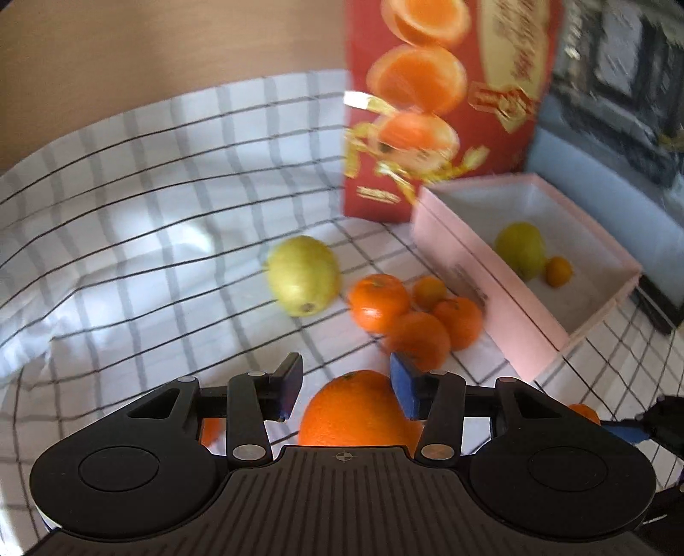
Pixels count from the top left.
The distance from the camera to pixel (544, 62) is 24.8 cm.
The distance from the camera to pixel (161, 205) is 24.1 cm.
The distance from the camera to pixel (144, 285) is 23.8 cm.
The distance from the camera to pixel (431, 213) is 29.1 cm.
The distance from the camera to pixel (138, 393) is 20.4 cm.
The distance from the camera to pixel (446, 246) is 28.3 cm.
